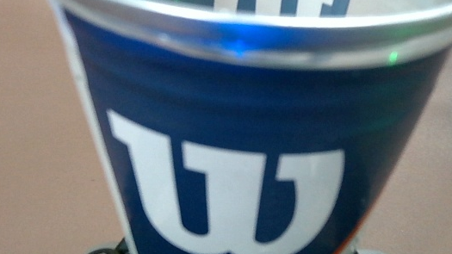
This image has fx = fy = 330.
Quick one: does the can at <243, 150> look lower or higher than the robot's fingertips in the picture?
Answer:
higher
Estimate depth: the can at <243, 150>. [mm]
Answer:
70 mm
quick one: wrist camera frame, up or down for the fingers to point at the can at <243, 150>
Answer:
up
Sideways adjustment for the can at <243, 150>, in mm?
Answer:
right 7 mm
